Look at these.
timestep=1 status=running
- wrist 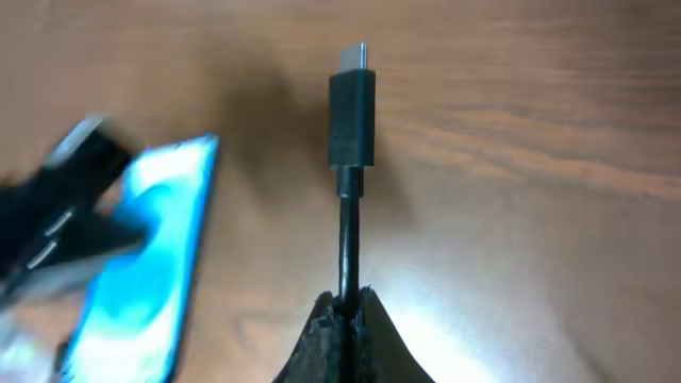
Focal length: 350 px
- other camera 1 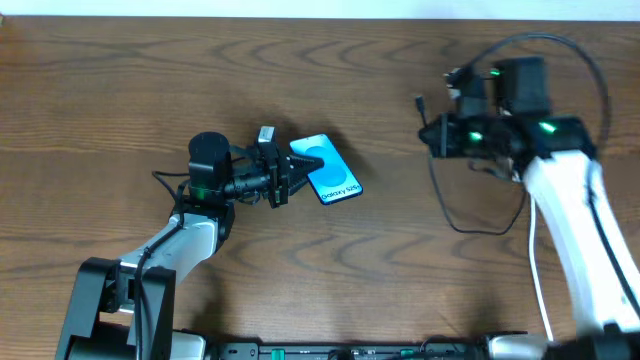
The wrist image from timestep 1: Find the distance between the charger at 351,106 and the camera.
0.092 m.
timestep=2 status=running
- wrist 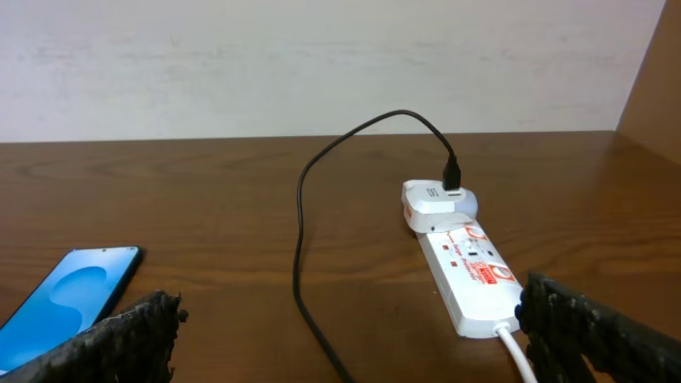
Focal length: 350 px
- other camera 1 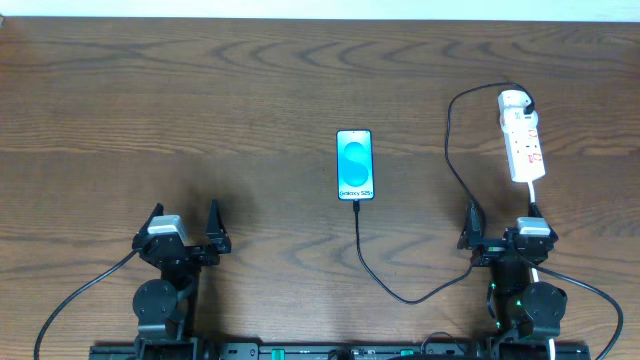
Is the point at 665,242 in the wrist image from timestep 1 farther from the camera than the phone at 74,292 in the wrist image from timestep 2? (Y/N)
N.
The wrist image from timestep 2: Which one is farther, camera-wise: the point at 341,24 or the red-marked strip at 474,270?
The point at 341,24.
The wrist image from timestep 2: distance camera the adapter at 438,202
0.336 m.
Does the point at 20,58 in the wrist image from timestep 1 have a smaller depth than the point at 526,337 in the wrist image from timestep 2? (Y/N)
N.
